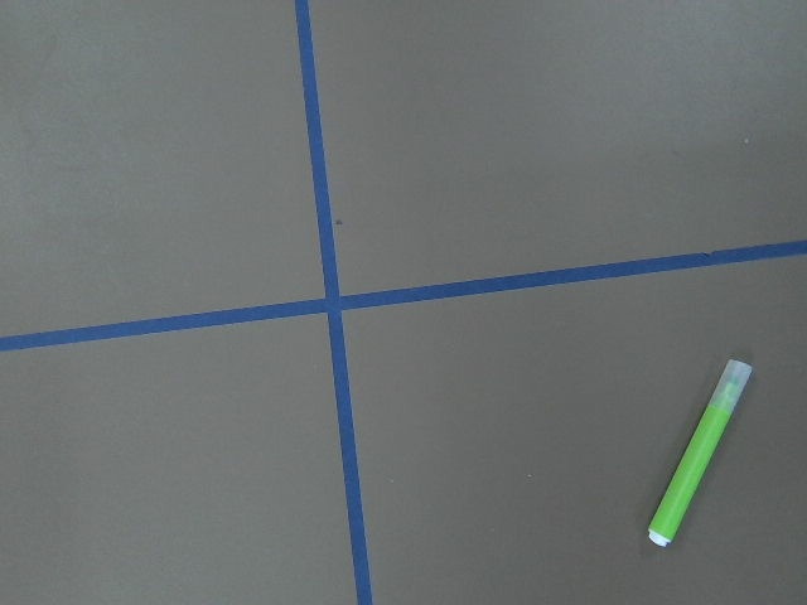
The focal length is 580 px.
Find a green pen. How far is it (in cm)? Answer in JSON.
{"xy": [700, 453], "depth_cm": 39.0}
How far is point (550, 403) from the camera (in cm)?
41.1
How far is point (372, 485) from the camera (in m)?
0.409
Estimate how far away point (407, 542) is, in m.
0.404
